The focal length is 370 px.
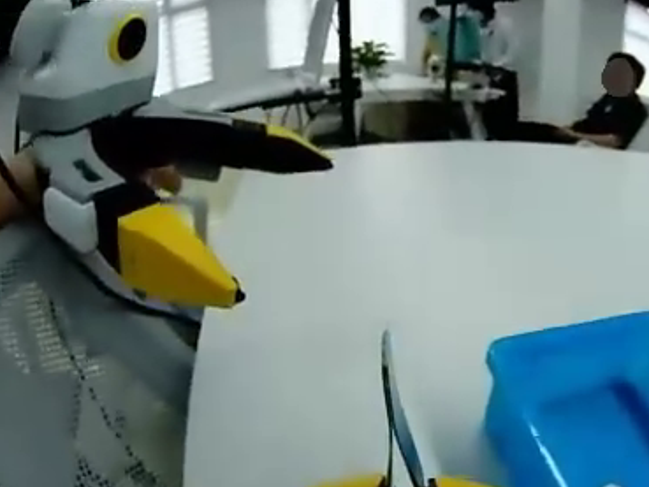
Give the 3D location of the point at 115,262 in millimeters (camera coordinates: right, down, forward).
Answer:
(-71, 4, 110)

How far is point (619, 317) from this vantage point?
0.15m

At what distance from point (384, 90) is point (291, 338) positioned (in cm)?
185.0

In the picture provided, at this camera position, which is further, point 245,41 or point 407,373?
point 245,41

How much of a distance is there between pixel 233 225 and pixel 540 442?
1.264 ft

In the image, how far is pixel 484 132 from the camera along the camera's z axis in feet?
6.74

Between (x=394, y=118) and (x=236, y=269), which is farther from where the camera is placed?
(x=394, y=118)

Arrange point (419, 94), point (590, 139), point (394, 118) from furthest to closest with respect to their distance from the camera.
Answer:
point (394, 118) > point (419, 94) > point (590, 139)

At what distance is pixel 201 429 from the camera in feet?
0.61

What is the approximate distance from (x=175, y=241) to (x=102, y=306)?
0.14m

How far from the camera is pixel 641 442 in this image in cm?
12.3

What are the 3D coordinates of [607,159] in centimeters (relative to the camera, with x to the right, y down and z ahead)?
(59.9, -21.3, 62.3)

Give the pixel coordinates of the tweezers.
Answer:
[391, 408]

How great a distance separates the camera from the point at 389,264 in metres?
0.32

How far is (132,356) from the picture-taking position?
0.21m

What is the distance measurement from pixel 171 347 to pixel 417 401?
0.549 feet

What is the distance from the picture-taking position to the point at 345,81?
0.84 meters

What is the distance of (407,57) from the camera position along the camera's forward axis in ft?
11.83
